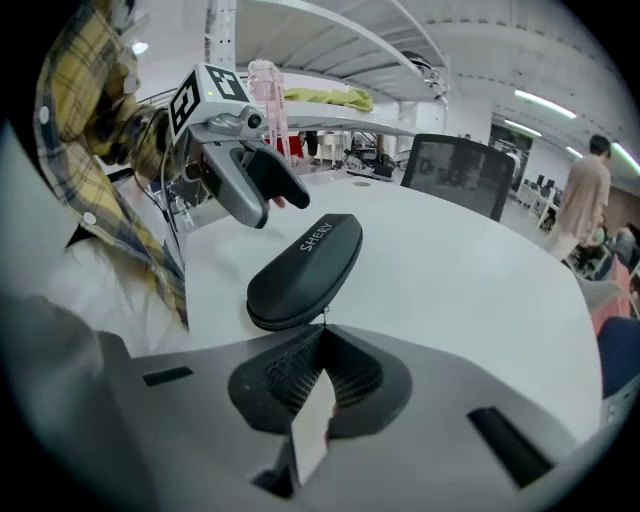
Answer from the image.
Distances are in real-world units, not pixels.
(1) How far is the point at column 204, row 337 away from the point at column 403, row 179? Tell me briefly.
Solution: I get 0.861 m.
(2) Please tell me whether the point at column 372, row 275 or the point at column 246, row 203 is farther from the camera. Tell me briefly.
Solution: I think the point at column 372, row 275.
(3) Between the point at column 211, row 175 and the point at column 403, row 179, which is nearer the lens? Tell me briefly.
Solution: The point at column 211, row 175 is closer.
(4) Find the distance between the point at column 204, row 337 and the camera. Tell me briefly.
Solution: Approximately 0.127 m.
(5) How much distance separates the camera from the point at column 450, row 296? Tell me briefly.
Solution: It's about 0.151 m away.
